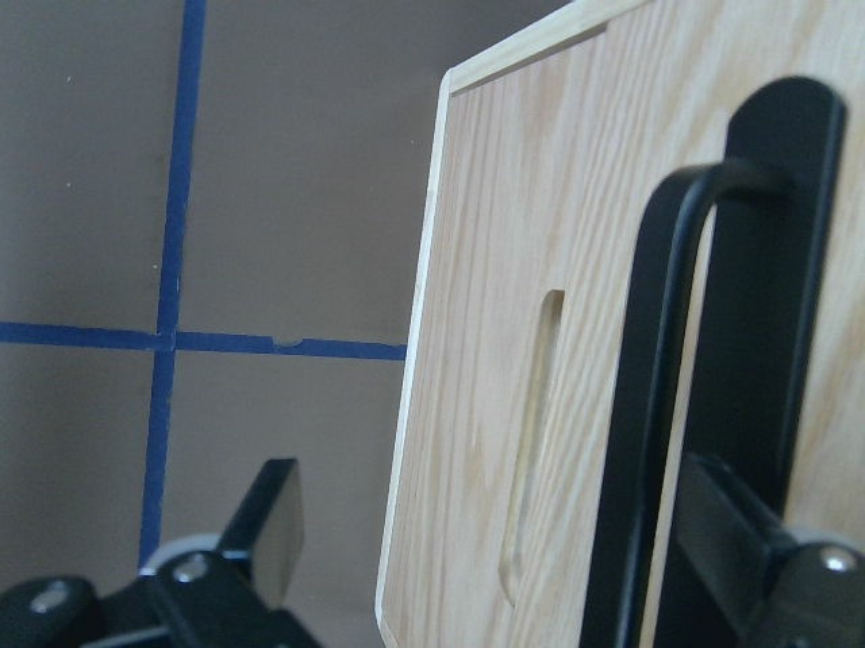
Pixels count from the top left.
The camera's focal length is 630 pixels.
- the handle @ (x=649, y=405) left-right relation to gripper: right
